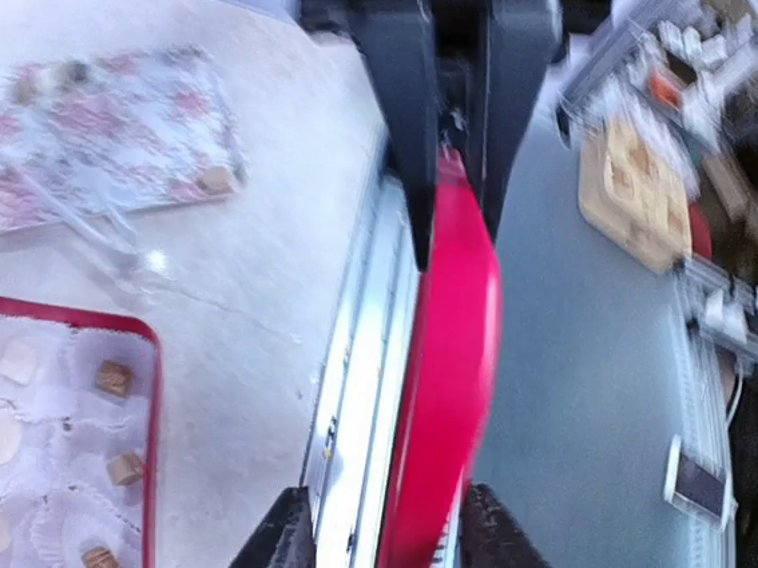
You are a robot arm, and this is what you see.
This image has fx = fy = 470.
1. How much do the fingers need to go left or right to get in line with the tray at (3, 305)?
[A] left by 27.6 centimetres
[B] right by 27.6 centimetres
[A]
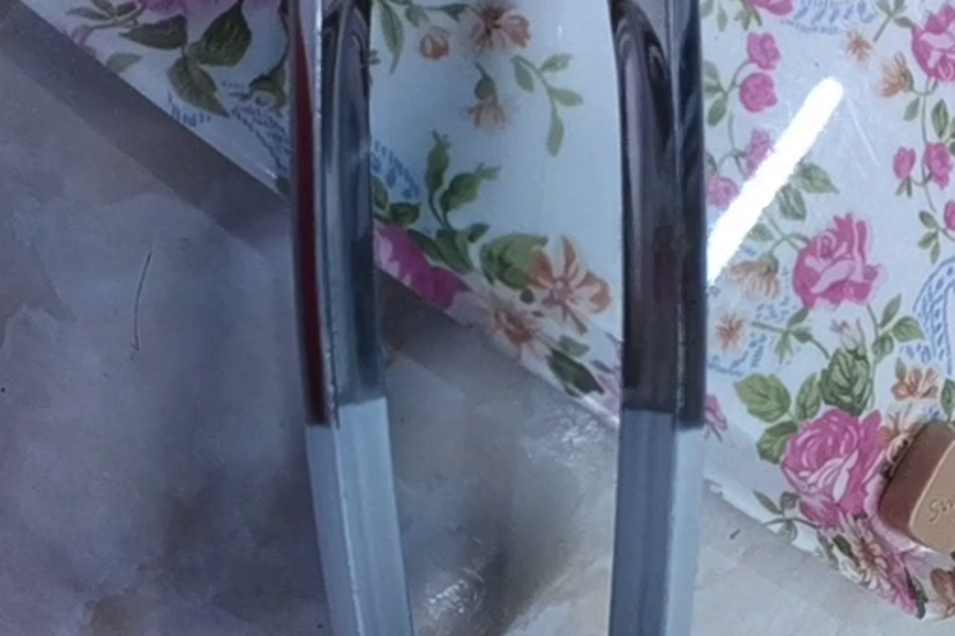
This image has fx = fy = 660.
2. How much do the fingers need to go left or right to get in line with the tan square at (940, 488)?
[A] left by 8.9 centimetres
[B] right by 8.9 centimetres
[B]
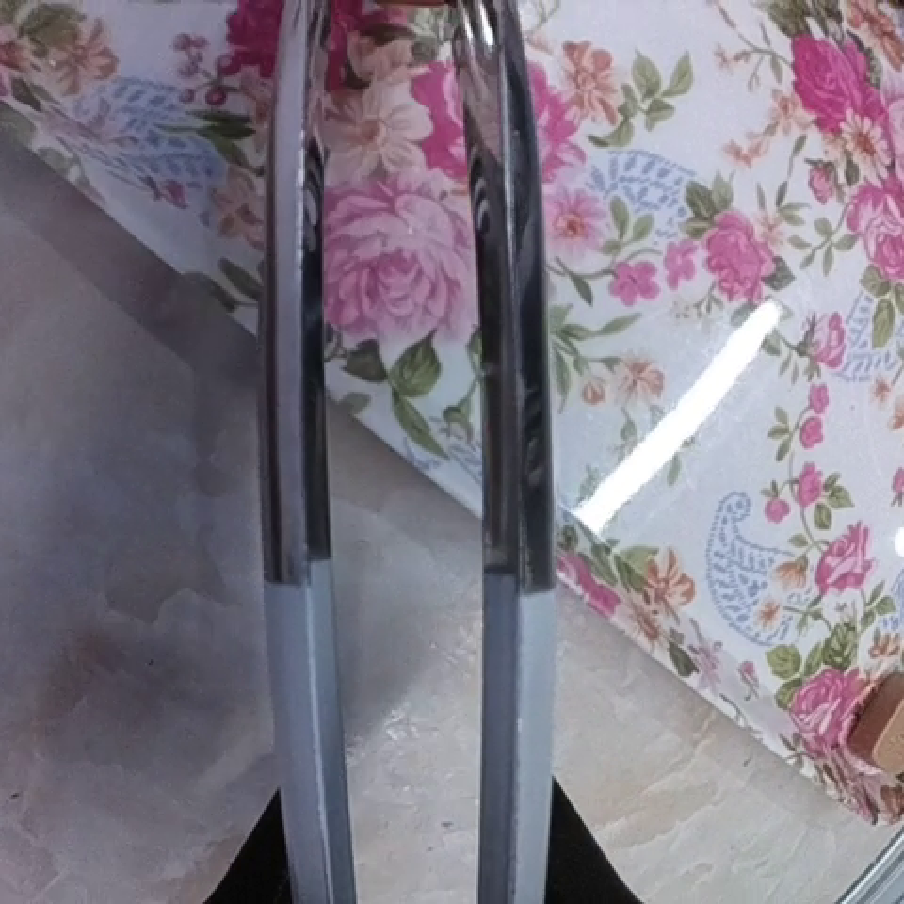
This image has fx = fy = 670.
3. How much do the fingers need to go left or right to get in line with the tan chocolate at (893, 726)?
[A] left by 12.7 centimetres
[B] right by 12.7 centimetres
[B]
